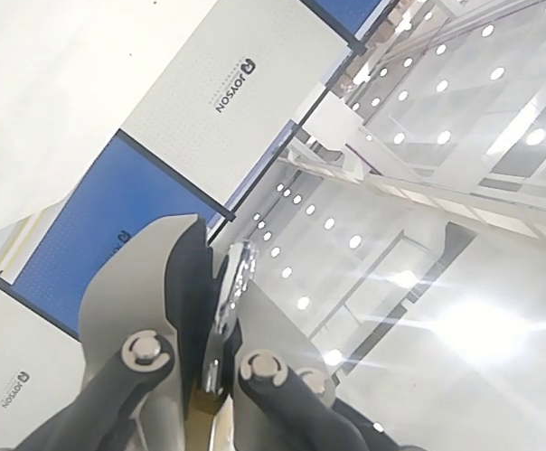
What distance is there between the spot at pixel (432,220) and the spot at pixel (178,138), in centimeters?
459.8 cm or so.
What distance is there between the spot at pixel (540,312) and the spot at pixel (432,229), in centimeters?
192.2 cm or so.
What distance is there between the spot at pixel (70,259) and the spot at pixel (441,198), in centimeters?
499.8 cm or so.
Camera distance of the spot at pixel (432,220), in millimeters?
Close to 6508 mm.
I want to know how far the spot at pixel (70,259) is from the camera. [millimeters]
3097 mm.
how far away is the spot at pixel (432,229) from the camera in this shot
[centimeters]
It's roughly 647.7 cm from the lens.
